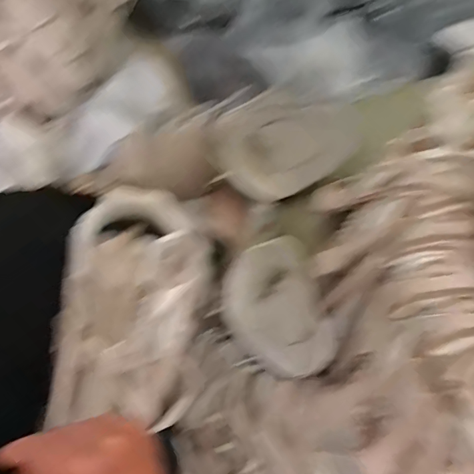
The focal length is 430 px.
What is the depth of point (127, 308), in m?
0.366
